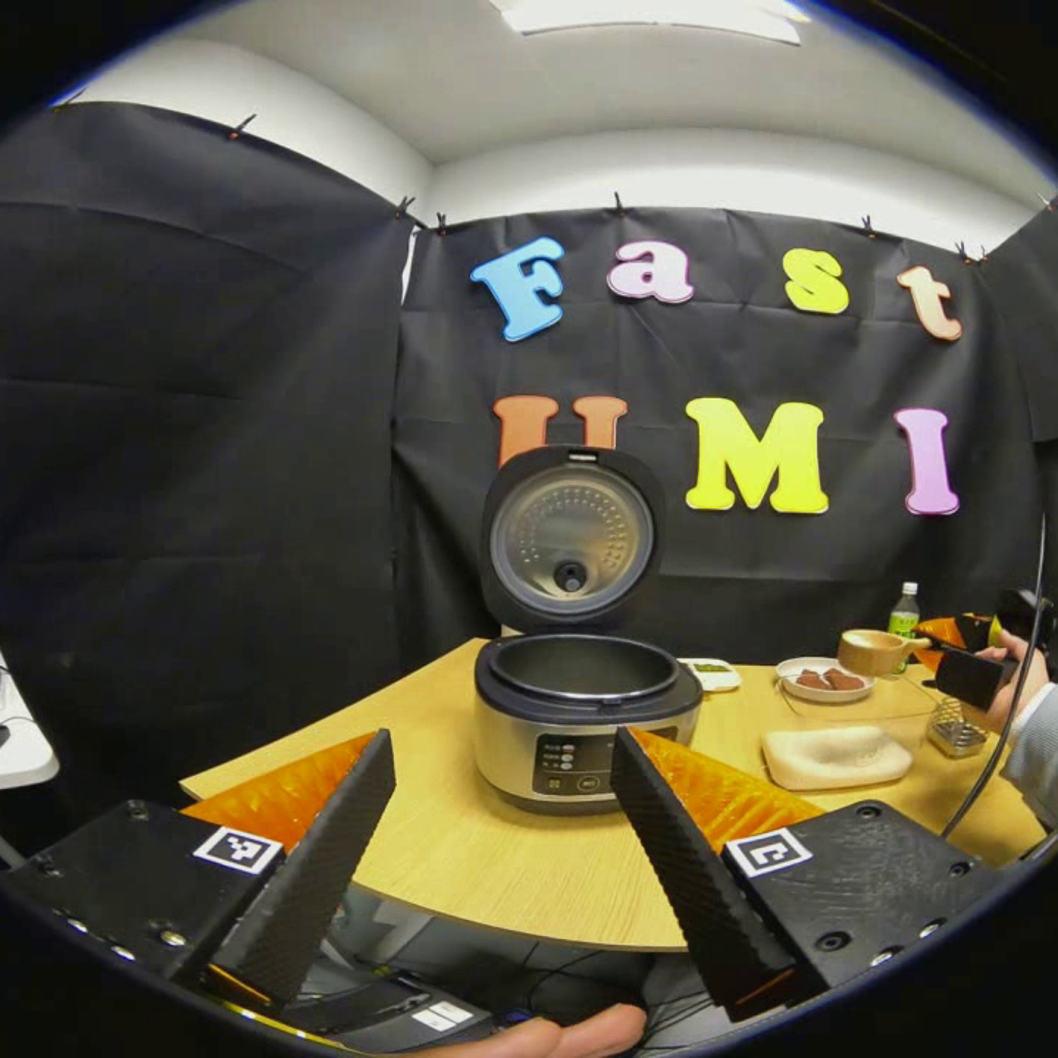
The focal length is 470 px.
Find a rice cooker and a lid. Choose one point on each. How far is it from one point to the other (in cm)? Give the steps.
Rice cooker: at (579, 685), depth ~ 40.2 cm
Lid: at (573, 497), depth ~ 50.7 cm
Gap across the image ~ 20.1 cm
Depth gap = 50.7 - 40.2 = 10.5 cm
Total distance = sqrt(gap across the image**2 + depth gap**2) = sqrt(20.1**2 + 10.5**2) = 22.7 cm
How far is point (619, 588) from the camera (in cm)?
50.8
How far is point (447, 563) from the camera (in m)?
1.114
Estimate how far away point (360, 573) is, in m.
1.064
